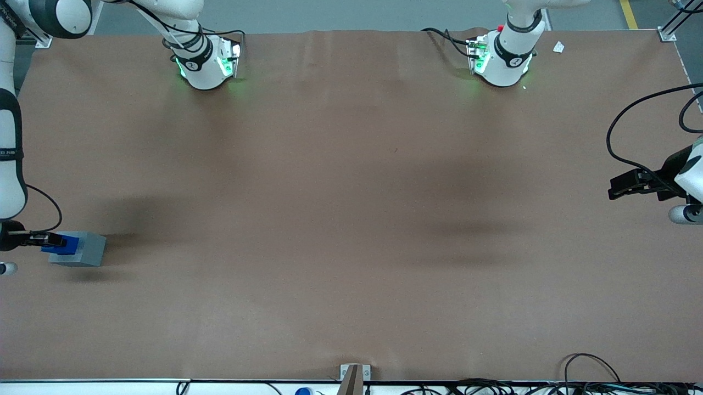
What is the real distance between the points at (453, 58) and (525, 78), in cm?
26.2
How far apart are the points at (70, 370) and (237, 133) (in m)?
0.824
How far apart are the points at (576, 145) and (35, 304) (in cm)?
172.1
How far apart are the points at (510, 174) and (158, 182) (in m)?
1.133
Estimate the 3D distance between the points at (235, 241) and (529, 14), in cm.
105.9
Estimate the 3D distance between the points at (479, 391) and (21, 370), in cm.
122.7
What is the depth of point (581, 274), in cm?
104.5
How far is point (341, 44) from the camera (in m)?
1.344
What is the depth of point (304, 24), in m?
2.436
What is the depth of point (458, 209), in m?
1.118
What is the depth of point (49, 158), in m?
1.211
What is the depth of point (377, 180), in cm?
116.2
